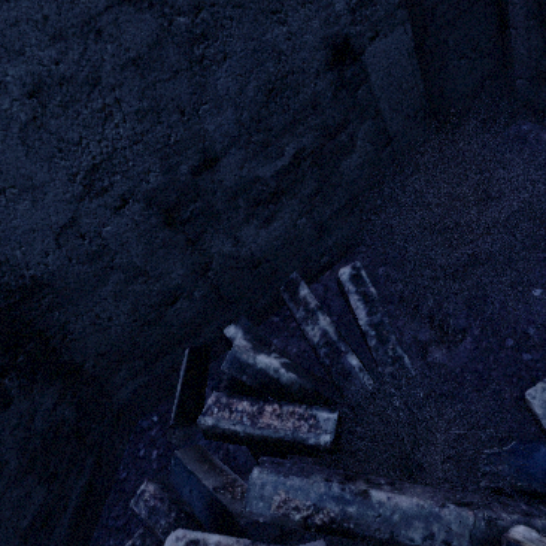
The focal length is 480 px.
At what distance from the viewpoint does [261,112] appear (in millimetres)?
2697

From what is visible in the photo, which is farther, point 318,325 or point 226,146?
point 318,325

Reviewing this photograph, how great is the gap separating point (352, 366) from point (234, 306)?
0.95 m

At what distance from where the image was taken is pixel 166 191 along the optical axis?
2670 mm

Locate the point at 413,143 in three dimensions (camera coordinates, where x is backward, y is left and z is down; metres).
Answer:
(-3.28, -1.01, -0.93)

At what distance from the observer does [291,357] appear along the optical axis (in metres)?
3.16

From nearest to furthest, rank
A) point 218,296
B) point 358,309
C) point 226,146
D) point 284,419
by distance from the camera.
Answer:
1. point 284,419
2. point 226,146
3. point 358,309
4. point 218,296

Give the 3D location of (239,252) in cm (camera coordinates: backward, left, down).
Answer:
(-309, 20, -14)

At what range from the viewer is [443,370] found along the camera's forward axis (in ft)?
8.65

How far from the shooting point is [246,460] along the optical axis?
2.82m

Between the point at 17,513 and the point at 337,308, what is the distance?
2083 mm

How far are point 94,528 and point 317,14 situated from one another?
3204 millimetres

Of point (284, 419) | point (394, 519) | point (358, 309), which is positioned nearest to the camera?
point (394, 519)

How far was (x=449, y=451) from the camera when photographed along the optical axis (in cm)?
199

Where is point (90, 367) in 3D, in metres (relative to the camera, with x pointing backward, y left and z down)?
(-2.99, 1.08, 0.55)

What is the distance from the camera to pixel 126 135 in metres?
2.43

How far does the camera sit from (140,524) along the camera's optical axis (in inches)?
112

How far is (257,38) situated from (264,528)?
2.41 metres

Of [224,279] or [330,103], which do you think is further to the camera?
[224,279]

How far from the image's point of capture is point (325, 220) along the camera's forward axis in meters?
3.29

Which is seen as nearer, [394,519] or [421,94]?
[394,519]

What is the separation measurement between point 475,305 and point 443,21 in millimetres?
1852

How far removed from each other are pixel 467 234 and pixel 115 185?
1.94 m
